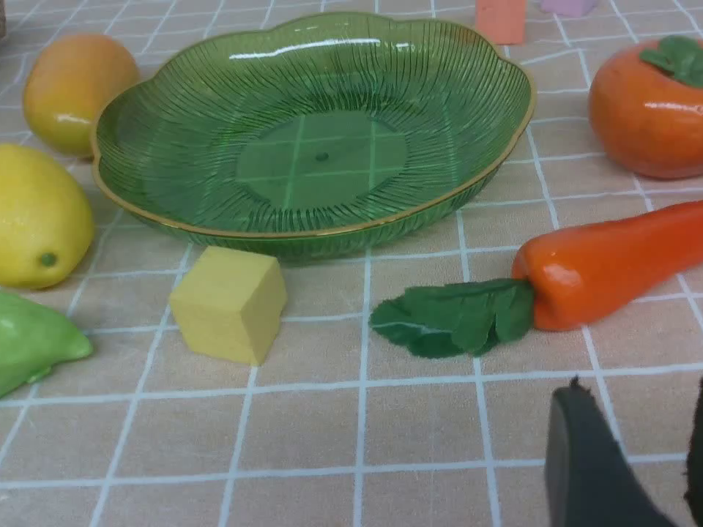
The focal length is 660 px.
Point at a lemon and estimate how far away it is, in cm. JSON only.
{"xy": [13, 206], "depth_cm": 30.8}
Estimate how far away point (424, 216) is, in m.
0.311
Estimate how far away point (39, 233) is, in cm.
30.8
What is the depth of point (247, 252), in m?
0.293
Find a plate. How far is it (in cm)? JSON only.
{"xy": [319, 129], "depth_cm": 43.3}
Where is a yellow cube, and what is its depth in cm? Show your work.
Location: (228, 298)
Opposite edges: (172, 293), (279, 314)
Apparent size = √((279 - 172)² + (314 - 293)²) = 109 px
Real size ≈ 4.7 cm
Distance from the camera = focal length · real size / apparent size = 660 · 4.7 / 109 = 28.5 cm
